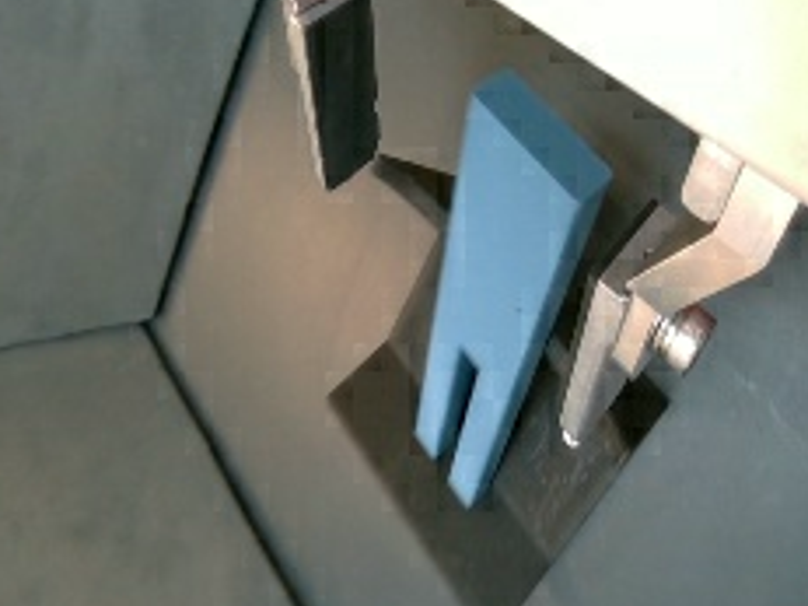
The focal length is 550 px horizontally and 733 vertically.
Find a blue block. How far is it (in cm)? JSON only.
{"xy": [529, 190], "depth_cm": 14.5}
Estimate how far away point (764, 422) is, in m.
0.209
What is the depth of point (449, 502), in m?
0.262
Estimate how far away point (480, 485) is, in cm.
24.6
